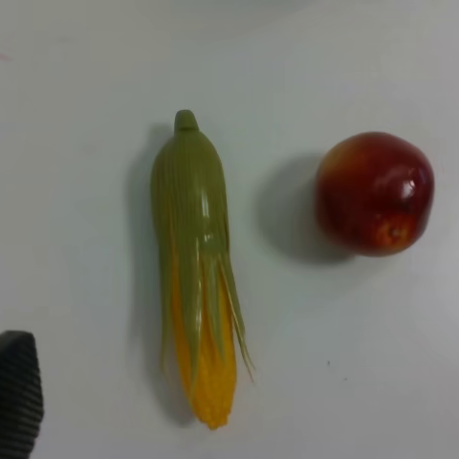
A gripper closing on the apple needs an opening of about 0.07 metres.
